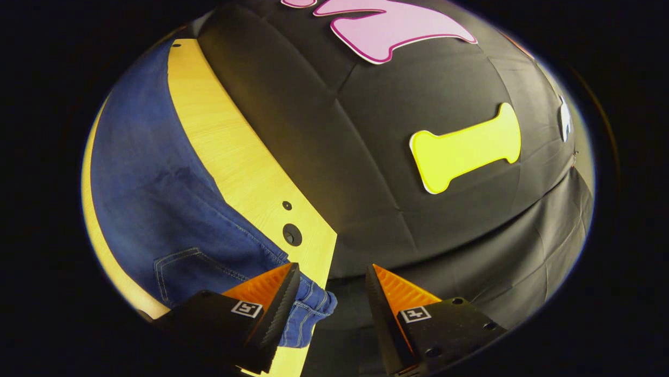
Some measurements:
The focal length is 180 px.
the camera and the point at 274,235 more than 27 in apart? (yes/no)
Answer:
No.
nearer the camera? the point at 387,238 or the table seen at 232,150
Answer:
table seen at 232,150
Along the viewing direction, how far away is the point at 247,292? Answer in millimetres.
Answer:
80
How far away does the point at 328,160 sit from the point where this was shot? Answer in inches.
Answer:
15
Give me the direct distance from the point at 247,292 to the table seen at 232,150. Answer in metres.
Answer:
0.33
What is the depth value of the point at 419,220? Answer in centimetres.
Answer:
41
